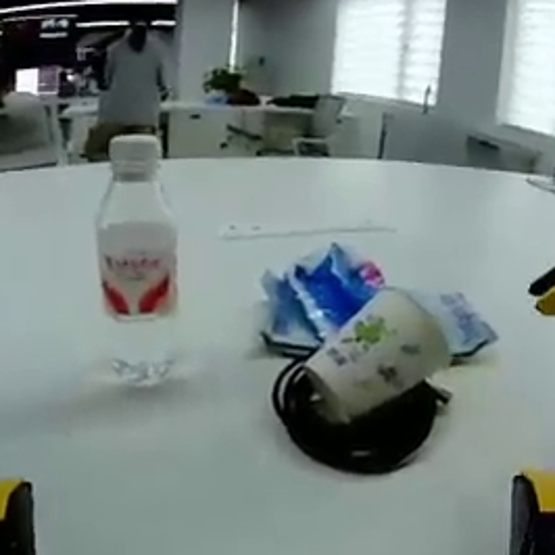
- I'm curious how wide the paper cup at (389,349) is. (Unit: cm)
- around 5.6 cm
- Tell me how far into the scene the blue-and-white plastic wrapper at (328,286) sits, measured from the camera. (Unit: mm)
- around 422 mm
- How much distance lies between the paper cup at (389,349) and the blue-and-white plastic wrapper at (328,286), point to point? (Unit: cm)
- around 16.4 cm
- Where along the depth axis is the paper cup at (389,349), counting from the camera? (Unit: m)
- around 0.264 m
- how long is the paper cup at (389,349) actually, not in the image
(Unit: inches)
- around 3.4 in
